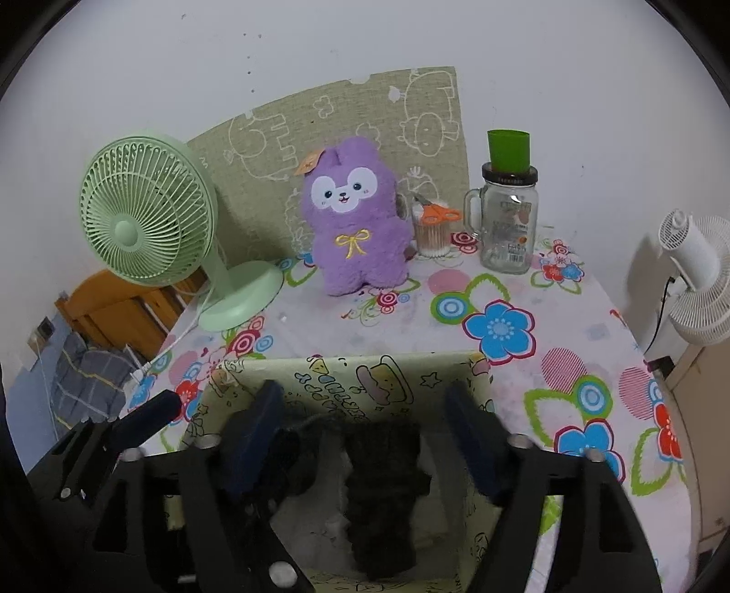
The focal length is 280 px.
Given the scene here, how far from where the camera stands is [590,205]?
1.232 ft

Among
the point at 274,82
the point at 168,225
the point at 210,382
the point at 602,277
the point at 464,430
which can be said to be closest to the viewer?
the point at 464,430

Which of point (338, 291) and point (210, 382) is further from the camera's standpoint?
point (338, 291)

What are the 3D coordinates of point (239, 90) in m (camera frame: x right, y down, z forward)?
(-0.195, -0.353, 0.308)

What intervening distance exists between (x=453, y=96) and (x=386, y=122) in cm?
11.3

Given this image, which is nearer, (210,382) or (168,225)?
(210,382)

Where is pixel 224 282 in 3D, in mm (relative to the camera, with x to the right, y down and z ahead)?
(-228, -49, 422)

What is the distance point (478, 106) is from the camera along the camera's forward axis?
0.311 meters

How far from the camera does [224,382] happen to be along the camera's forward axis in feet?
0.644

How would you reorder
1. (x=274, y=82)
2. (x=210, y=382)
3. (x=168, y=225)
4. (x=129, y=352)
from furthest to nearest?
(x=129, y=352) → (x=274, y=82) → (x=168, y=225) → (x=210, y=382)

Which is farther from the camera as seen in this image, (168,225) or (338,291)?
(338,291)

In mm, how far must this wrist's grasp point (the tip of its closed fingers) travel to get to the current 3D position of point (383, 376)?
49

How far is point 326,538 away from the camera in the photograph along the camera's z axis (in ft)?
0.537

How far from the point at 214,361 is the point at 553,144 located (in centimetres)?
63.0

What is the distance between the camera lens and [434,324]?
316 mm

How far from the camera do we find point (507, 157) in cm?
25.4

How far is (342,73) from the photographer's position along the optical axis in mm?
297

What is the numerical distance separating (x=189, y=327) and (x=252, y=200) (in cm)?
25.0

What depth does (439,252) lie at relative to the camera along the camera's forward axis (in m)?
0.408

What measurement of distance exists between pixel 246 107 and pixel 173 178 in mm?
212

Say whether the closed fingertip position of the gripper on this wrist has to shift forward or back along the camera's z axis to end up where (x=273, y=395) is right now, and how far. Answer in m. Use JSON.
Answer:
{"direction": "back", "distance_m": 0.024}

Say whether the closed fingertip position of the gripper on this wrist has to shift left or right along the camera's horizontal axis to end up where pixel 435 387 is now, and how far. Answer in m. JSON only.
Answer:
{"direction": "right", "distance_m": 0.047}

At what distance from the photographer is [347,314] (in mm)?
361

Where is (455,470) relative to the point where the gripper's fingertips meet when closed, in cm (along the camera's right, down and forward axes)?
(6.9, 8.3, 5.1)

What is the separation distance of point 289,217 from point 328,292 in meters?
0.181

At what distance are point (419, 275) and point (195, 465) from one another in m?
0.362

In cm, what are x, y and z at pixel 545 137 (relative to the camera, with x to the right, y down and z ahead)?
(29.7, -28.5, 31.8)
